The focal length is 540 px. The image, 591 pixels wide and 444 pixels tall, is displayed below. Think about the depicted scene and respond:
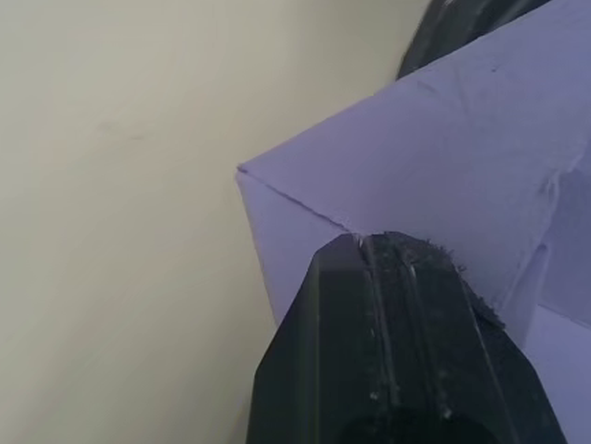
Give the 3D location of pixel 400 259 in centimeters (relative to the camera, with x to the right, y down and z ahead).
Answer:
(1.4, 0.5, 7.4)

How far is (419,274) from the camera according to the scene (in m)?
0.069

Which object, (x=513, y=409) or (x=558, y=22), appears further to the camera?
(x=558, y=22)

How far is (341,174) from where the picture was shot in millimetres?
102

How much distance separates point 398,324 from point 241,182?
6.0cm

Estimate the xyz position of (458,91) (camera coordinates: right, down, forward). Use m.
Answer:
(0.029, -0.023, 0.094)

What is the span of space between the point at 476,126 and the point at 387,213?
22 mm

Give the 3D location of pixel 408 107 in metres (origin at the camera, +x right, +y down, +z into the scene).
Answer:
(0.021, -0.021, 0.099)

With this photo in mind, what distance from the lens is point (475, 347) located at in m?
0.060

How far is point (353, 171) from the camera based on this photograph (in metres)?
0.101

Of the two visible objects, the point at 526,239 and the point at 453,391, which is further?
the point at 526,239

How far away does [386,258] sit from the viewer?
0.246 feet

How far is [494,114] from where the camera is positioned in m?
0.090

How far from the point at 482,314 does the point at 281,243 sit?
48 mm

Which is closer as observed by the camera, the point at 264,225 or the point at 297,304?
the point at 297,304

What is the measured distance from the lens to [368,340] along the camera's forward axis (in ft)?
0.198

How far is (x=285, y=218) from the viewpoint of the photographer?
107 mm

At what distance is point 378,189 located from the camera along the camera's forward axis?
98 millimetres

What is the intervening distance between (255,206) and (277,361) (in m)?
0.052

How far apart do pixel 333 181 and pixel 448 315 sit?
0.148 feet
